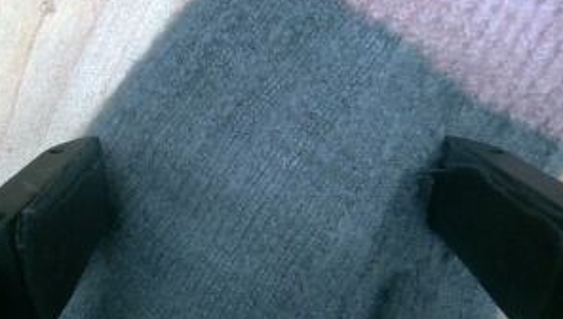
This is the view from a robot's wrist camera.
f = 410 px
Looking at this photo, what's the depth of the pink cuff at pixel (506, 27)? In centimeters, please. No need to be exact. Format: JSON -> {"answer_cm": 11}
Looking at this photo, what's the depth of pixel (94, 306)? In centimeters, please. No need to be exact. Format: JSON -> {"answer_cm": 9}
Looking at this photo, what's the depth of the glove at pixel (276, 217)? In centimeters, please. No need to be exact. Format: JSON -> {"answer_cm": 9}
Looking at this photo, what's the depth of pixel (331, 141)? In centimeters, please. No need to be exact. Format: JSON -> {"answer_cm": 10}
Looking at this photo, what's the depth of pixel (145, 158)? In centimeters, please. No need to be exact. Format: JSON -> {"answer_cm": 10}
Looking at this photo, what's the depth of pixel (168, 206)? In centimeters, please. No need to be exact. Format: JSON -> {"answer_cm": 9}
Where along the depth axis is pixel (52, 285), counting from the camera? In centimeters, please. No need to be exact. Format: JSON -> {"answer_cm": 7}
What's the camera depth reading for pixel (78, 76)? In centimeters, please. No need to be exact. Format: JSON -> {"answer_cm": 11}
